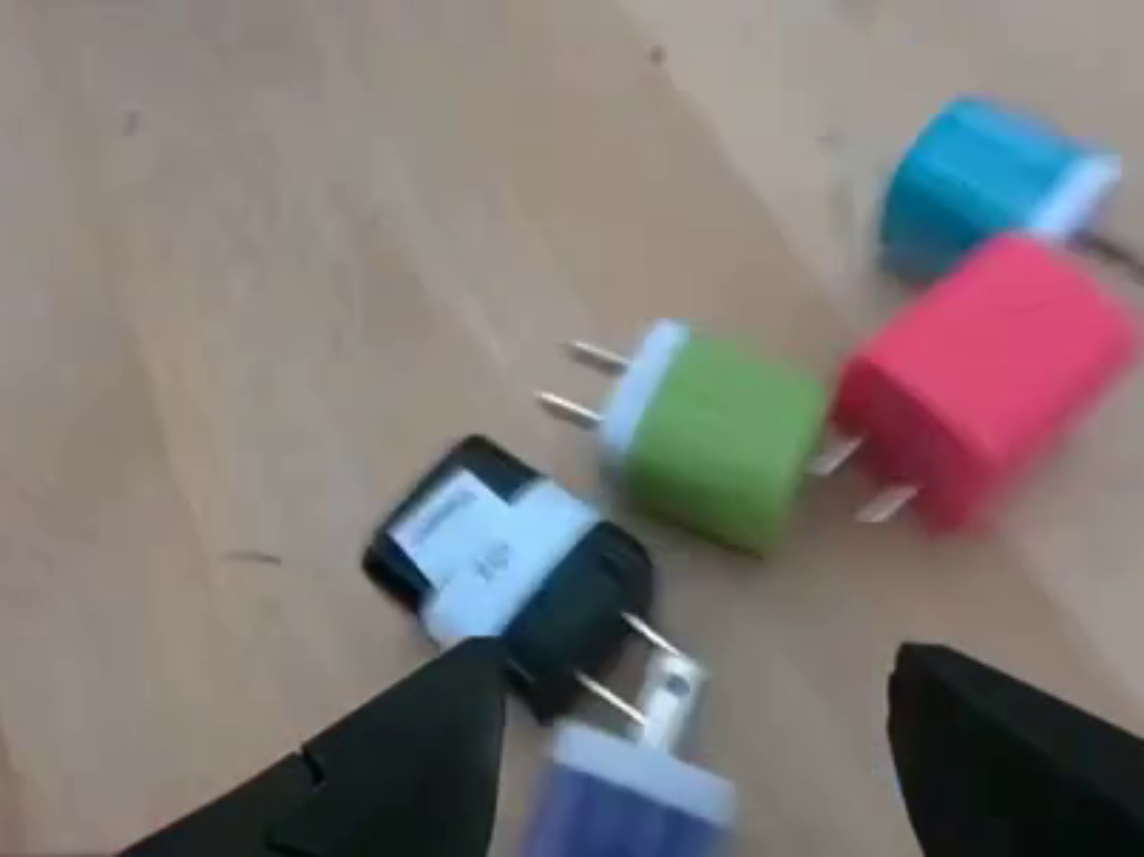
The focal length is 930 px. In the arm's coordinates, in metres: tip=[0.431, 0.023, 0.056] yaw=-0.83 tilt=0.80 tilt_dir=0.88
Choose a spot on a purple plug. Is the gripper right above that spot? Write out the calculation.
Purple plug: at (600, 849)
Spot straight below the gripper: (706, 747)
Offset right in the image ≈ -0.015 m
Offset up in the image ≈ -0.018 m
Image right, in the arm's axes = (cos(yaw), sin(yaw)) = (cos(-0.83), sin(-0.83)) = (0.675, -0.738)
Image up, in the arm's axes = (-sin(yaw), cos(yaw)) = (0.738, 0.675)
Move = offset right * image right + offset up * image up = -0.015 * (0.675, -0.738) + (-0.018) * (0.738, 0.675) = (-0.023, -0.001) m
New position = tip + move = (0.431, 0.023) + (-0.023, -0.001) = (0.408, 0.022) m
Length of the move = sqrt((-0.023)^2 + (-0.001)^2) = 0.023 m
Lined up (within 0.02 m)? 0.023 >= 0.02, so no
